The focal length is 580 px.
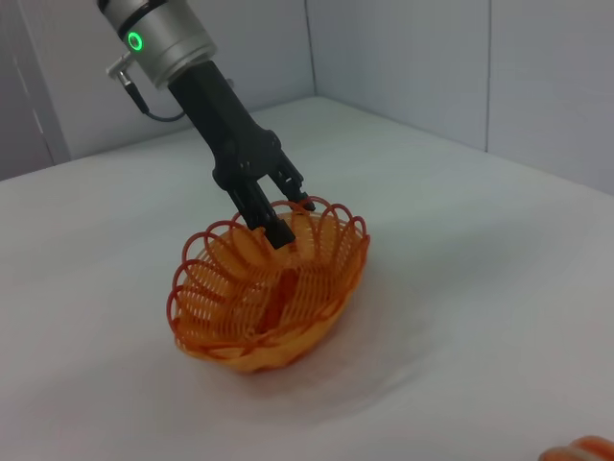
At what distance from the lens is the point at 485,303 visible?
16.18 inches

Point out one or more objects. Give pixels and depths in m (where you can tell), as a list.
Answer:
- bread [581, 449]
- basket [273, 293]: 0.437 m

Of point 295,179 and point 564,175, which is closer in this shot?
point 295,179

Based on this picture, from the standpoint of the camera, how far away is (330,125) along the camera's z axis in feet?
2.680

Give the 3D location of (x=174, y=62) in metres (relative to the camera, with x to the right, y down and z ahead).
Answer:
(-0.089, -0.108, 0.374)

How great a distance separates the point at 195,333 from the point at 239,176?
0.110 meters

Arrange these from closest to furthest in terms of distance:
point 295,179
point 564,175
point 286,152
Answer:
1. point 295,179
2. point 564,175
3. point 286,152

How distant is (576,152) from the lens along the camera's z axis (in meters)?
0.541

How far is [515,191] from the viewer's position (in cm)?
55.8

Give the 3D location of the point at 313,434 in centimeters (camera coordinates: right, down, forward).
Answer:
(0.0, 11.3, 32.7)

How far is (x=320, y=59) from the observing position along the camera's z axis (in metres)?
0.921

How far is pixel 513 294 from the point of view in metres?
0.416

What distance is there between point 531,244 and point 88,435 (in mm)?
351

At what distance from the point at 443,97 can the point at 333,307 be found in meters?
0.413

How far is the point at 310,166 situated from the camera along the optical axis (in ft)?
2.260

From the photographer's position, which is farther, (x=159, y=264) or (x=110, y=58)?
(x=110, y=58)

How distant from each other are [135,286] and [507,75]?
0.410 m

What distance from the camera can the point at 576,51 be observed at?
0.507 m
